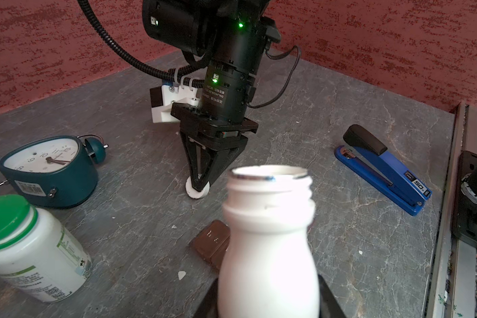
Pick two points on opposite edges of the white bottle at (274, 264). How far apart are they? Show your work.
Actual size ~ 2.9 cm
Opposite edges: (222, 264), (314, 264)
Size in pixels = 314 - 222 = 92 px
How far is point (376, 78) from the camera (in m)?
0.66
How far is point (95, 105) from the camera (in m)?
0.45
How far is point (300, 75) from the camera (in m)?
0.61
